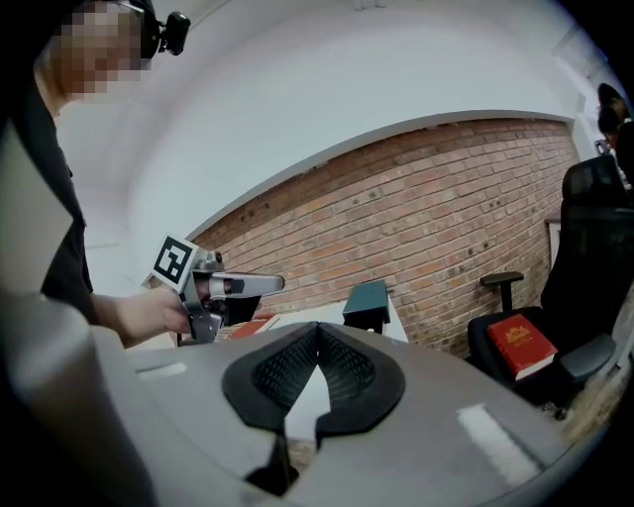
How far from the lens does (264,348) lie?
0.067 m

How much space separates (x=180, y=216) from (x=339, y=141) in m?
1.135

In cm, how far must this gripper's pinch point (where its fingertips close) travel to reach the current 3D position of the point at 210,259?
20.3

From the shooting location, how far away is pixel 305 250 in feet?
2.507

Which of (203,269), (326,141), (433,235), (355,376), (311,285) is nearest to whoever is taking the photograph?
(355,376)

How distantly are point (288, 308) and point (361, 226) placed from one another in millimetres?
605

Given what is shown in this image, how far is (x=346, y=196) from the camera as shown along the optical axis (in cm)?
67.9

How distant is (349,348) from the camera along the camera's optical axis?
2.89 inches

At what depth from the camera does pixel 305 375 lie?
0.090m

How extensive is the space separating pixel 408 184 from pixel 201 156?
1.216 metres

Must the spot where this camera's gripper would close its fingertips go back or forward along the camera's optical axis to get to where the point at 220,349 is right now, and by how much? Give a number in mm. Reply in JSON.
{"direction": "back", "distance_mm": 48}

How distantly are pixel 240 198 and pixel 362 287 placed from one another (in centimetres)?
74.2

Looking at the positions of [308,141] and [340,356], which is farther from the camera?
[308,141]

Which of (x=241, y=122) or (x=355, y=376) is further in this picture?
(x=241, y=122)

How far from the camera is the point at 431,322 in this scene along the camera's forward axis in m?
0.635

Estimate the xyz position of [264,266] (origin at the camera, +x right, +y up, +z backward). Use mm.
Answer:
(-316, -91, -843)

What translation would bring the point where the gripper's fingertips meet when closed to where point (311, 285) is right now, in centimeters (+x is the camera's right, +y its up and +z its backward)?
(-3.3, -12.9, -67.2)

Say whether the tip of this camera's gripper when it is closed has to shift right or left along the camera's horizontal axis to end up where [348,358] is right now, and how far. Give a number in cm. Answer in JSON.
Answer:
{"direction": "right", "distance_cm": 2.3}

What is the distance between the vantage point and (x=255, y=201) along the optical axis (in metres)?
0.811

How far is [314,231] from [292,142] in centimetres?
42.9

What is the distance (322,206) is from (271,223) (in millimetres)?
296

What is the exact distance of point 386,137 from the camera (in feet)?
1.803

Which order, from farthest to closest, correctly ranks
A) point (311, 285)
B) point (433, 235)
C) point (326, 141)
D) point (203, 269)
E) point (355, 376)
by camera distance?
point (311, 285) > point (433, 235) > point (326, 141) > point (203, 269) > point (355, 376)

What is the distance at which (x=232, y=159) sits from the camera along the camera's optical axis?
2.178 feet

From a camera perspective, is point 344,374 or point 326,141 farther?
point 326,141

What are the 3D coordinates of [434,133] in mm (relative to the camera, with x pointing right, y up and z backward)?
(573, 589, -517)

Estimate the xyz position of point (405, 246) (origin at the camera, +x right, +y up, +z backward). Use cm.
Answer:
(39.9, 2.4, -63.5)
